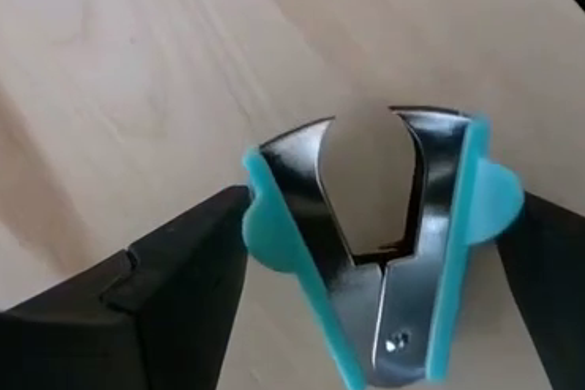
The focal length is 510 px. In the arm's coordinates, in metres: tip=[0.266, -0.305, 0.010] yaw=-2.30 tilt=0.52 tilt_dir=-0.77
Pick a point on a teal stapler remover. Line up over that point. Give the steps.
Teal stapler remover: at (373, 259)
Where the gripper would land: (373, 219)
Error right in the image ~ -0.001 m
Error up in the image ~ -0.008 m
Image right, in the arm's axes = (cos(yaw), sin(yaw)) = (cos(-2.30), sin(-2.30)) = (-0.666, -0.746)
Image up, in the arm's axes = (-sin(yaw), cos(yaw)) = (0.746, -0.666)
Move = error right * image right + error up * image up = -0.001 * (-0.666, -0.746) + (-0.008) * (0.746, -0.666) = (-0.005, 0.006) m
Goal = tip + move = (0.266, -0.305) + (-0.005, 0.006) = (0.261, -0.299) m
Length of the move = sqrt((-0.005)**2 + 0.006**2) = 0.008 m
Lined up already (within 0.02 m)? 0.008 < 0.02, so yes
